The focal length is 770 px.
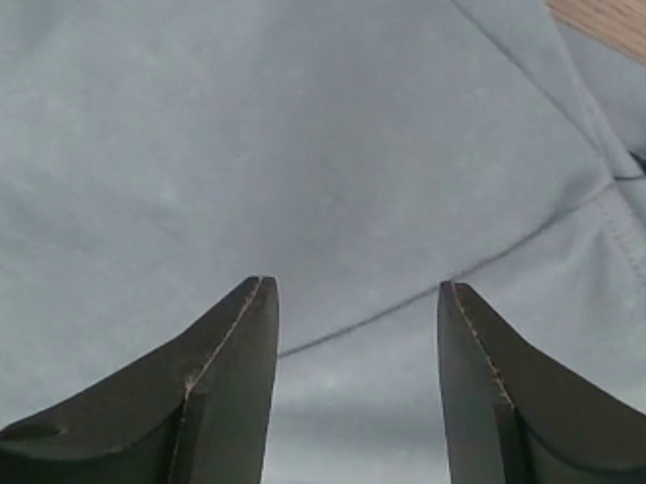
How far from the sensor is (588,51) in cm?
21.8

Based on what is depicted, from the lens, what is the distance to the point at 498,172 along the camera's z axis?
22.1 centimetres

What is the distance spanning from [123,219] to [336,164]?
0.203ft

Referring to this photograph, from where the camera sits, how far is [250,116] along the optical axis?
215mm

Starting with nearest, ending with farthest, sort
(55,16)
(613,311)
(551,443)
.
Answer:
(551,443), (55,16), (613,311)

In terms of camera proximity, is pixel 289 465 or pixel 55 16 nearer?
pixel 55 16

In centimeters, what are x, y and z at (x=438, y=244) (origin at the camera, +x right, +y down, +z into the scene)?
(3.4, 0.1, 22.4)

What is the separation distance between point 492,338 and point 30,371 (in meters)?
0.159

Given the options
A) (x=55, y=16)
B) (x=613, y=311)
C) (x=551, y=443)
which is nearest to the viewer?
(x=551, y=443)

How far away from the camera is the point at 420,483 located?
0.237m

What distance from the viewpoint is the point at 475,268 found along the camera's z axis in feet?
0.742

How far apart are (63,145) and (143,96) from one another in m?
0.026

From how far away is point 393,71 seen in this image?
21.5cm

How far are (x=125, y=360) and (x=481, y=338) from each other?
5.63 inches

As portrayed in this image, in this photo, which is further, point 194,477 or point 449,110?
point 449,110

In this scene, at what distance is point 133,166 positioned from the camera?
21.6 cm

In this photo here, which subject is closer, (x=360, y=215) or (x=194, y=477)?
(x=194, y=477)

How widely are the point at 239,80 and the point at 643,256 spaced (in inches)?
5.12

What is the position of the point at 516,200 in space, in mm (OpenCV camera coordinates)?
(57, -12, 223)

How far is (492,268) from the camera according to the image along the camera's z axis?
0.226 metres

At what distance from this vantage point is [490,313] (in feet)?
0.398

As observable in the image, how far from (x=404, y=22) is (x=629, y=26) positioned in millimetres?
67

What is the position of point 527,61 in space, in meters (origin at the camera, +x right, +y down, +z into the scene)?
(0.059, -0.052, 0.216)
